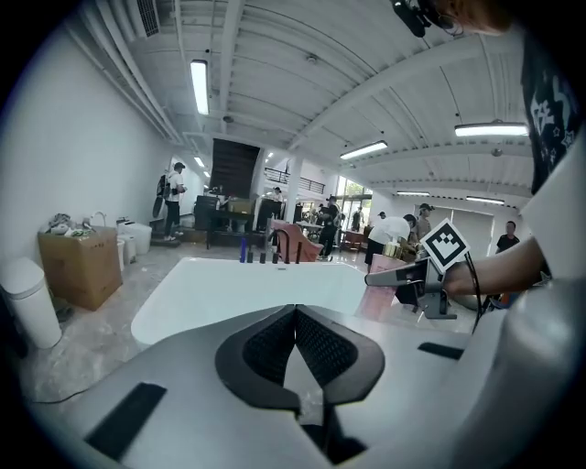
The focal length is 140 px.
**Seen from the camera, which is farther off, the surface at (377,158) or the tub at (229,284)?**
surface at (377,158)

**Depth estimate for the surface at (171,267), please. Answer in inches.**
63.8

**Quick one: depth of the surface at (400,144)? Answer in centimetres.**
215.1

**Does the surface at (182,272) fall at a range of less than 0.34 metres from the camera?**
no

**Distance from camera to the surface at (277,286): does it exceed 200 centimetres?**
no

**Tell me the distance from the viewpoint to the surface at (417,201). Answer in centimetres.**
441.9

